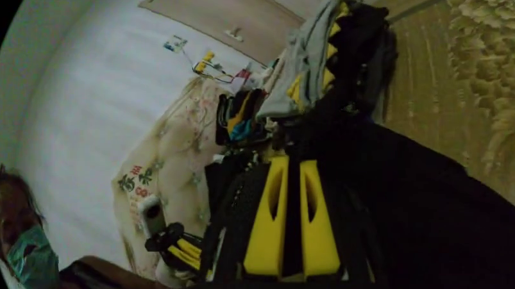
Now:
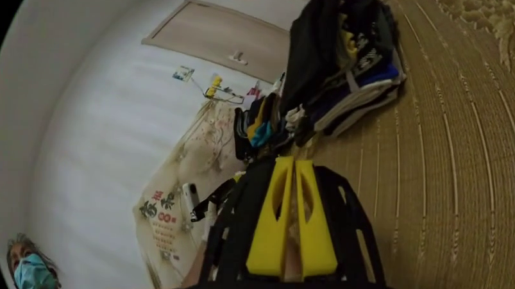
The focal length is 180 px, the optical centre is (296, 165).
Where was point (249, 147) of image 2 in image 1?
[227, 138]
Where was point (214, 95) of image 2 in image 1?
[203, 71]
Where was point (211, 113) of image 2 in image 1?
[198, 91]
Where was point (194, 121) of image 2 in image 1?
[179, 97]
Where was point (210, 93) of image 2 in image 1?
[199, 68]
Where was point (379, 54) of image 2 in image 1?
[356, 109]
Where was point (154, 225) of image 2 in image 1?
[131, 199]
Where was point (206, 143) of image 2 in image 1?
[189, 121]
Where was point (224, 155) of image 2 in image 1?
[204, 136]
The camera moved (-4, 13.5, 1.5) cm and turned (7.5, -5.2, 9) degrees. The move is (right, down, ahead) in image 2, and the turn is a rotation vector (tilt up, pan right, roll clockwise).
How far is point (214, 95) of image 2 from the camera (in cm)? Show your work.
Match in image 1: (203, 71)
Lens distortion: too large to triangulate
Depth by eye ≈ 157.4 cm
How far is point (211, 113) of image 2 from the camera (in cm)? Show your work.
Match in image 1: (198, 91)
Lens distortion: too large to triangulate
Depth by eye ≈ 146.4 cm
